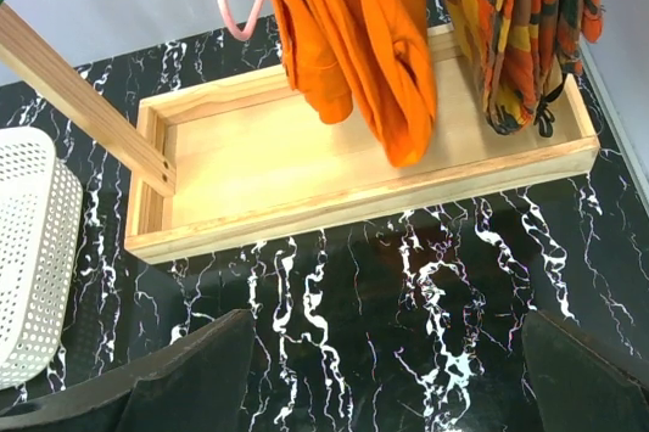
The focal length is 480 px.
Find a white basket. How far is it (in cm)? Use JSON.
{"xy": [28, 327], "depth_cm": 52.7}
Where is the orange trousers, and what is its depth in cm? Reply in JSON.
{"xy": [353, 32], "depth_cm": 38.2}
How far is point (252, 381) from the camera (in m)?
0.535
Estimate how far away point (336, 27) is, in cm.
37.7
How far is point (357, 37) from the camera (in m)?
0.388
